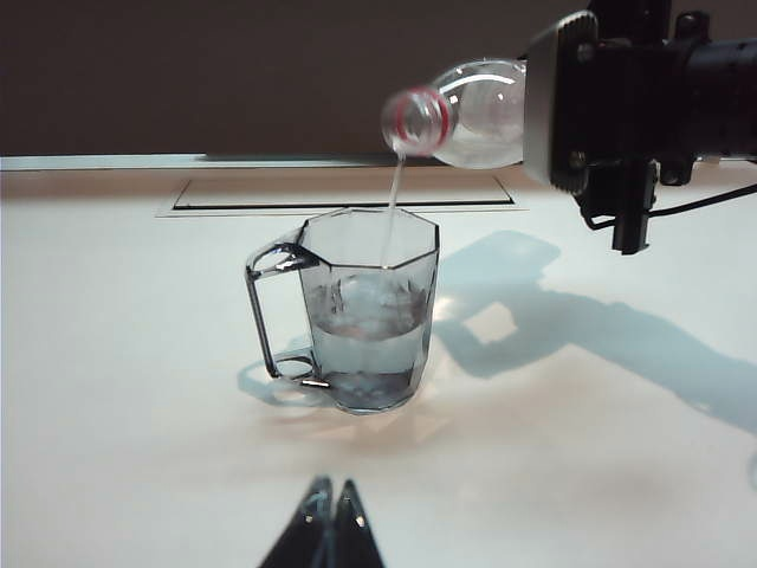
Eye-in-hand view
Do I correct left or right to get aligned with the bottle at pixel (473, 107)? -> Right, judging by the image.
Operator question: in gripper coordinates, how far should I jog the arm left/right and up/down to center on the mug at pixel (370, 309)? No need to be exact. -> Go 2 mm to the left and 67 mm down.
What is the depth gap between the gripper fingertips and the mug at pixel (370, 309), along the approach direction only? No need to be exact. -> 173 mm more.
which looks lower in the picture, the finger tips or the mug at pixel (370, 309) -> In the picture, the finger tips appear lower than the mug at pixel (370, 309).
